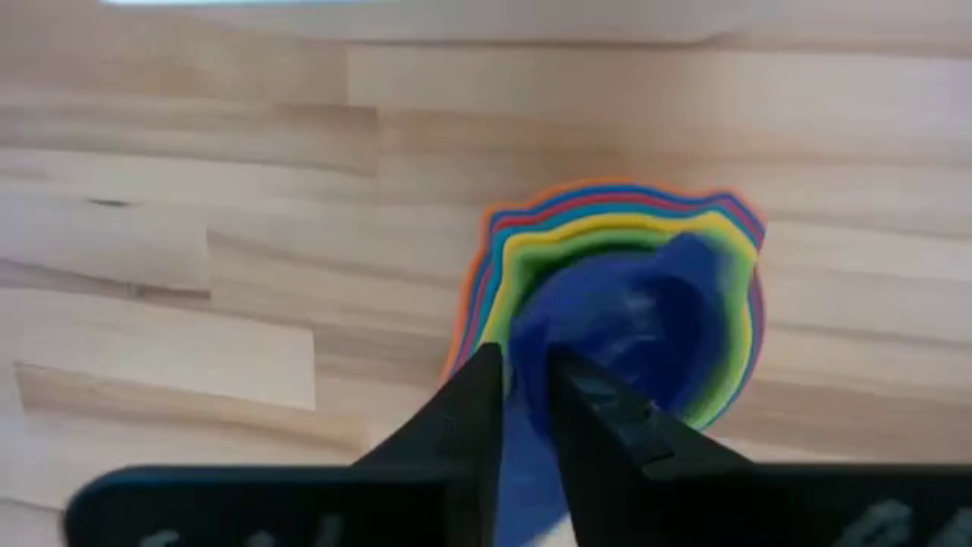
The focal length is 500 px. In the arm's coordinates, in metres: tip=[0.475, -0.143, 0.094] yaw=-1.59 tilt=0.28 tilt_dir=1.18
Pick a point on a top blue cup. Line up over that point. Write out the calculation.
Top blue cup: pixel (646, 335)
Spot straight below the gripper: (535, 349)
Error right in the image ≈ 0.025 m
Error up in the image ≈ 0.003 m
Image right, in the arm's axes = (cos(yaw), sin(yaw)) = (cos(-1.59), sin(-1.59)) = (-0.019, -1.000)
Image up, in the arm's axes = (-sin(yaw), cos(yaw)) = (1.000, -0.019)
Move = error right × image right + error up × image up = 0.025 × (-0.019, -1.000) + 0.003 × (1.000, -0.019) = (0.003, -0.025) m
Target = tip + move = (0.475, -0.143) + (0.003, -0.025) = (0.478, -0.168) m
Distance to move = √(0.003² + (-0.025)²) = 0.025 m
Lined up before moving (within 0.02 m)? 0.025 ≥ 0.02, so no
